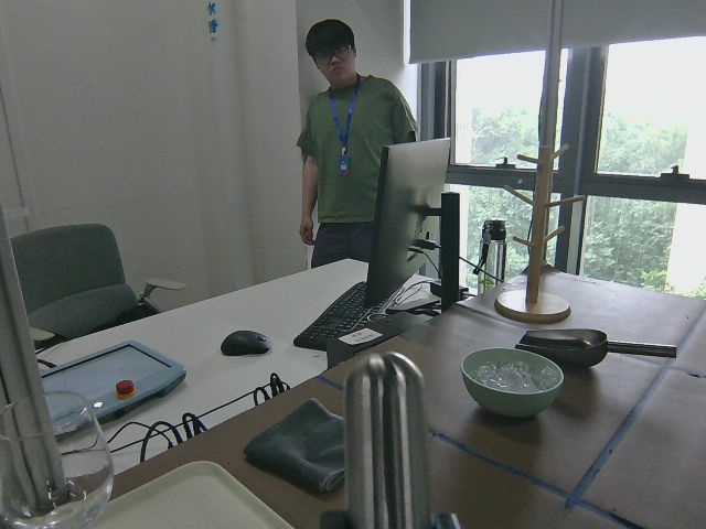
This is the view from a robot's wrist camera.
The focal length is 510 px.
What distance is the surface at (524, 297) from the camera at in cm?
113.8
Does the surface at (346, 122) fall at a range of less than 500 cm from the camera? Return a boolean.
true
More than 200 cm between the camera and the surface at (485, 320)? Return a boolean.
false
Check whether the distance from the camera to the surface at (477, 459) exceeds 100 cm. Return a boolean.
false
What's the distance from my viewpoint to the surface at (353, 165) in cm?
221.5
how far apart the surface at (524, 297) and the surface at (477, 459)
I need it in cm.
59.6
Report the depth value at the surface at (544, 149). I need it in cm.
103.6
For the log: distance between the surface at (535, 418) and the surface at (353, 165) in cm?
167.0
